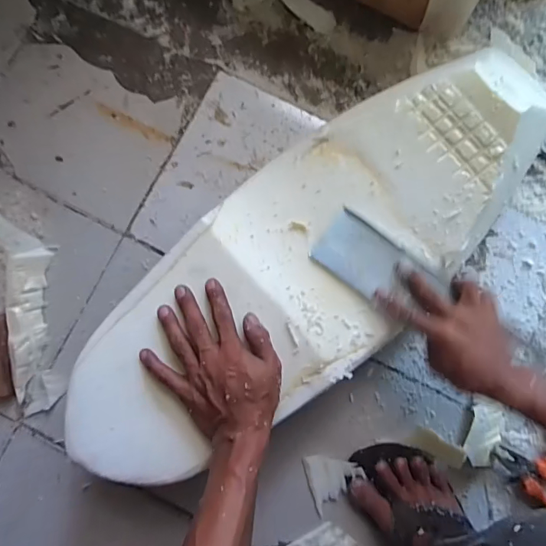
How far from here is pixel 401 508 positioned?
536 mm

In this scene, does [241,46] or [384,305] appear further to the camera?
[241,46]

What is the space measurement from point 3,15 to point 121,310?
543 mm

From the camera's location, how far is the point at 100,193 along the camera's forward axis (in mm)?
660

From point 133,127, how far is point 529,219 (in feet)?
1.996

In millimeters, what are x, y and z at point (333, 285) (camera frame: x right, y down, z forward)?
(74, 15, 510)

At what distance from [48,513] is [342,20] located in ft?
2.728

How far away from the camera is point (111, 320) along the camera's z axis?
1.651 feet

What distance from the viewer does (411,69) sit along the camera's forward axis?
0.631 metres

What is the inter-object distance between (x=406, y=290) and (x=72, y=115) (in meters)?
0.559

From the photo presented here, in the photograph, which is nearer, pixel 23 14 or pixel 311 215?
pixel 311 215

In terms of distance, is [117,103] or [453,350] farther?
[117,103]

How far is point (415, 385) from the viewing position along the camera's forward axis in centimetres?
58.8

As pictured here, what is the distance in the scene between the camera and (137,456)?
0.477 metres

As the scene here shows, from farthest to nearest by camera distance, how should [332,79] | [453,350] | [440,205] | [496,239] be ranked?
[332,79] > [496,239] > [440,205] > [453,350]

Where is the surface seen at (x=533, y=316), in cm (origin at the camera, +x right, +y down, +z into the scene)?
(37.4, 6.2, 58.3)

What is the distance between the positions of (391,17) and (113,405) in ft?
2.190

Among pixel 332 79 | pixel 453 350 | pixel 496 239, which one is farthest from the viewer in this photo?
pixel 332 79

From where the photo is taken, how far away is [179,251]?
516 millimetres

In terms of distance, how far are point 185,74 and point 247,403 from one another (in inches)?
19.73

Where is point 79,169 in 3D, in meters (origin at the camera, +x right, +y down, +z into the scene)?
(-0.288, -0.157, 0.669)

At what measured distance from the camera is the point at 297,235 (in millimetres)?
516

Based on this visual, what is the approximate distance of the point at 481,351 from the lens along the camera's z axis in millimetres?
440
